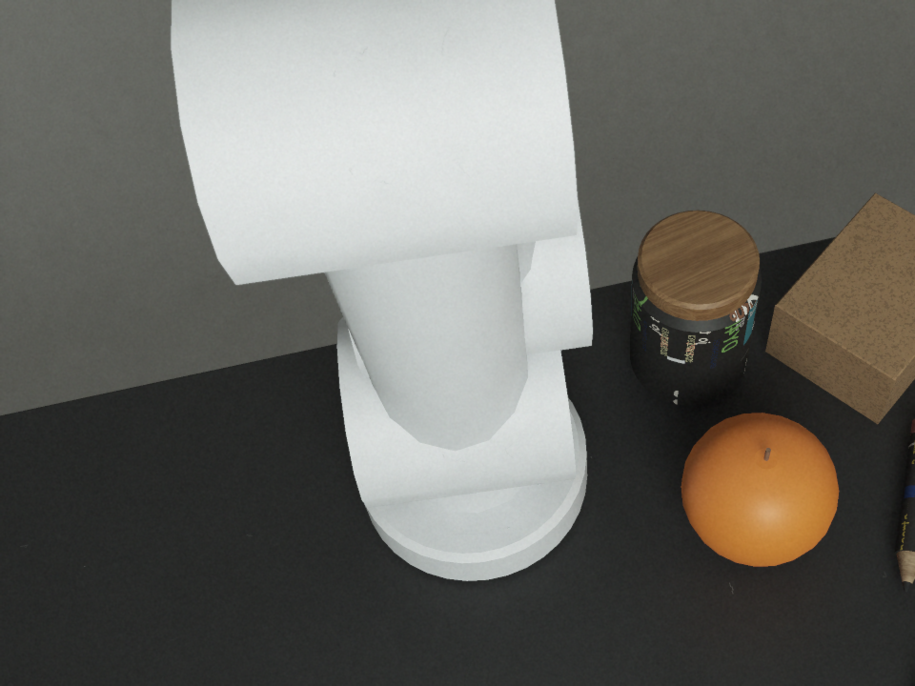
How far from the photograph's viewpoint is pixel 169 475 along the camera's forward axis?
762 millimetres

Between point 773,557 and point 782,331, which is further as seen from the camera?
point 782,331

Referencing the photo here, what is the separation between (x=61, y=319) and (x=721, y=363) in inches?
48.09

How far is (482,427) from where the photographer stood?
59.4 cm

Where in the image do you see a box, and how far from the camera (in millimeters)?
(855, 312), 710 millimeters

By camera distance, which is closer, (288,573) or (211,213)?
(211,213)

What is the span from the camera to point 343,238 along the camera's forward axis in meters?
0.376

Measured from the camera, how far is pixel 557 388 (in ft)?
1.995

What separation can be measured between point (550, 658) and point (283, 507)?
0.178 meters

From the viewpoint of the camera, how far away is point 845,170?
5.632 feet

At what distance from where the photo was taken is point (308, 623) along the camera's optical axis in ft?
2.318

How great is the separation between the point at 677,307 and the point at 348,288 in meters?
0.255

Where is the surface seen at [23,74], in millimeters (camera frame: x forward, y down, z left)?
(1962, -410, 664)

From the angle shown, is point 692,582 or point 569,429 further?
point 692,582

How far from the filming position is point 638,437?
74.3 cm

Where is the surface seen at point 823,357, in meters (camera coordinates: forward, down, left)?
(0.722, 0.008, -0.206)

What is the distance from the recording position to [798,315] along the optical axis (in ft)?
2.338

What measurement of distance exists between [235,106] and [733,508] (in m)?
0.385
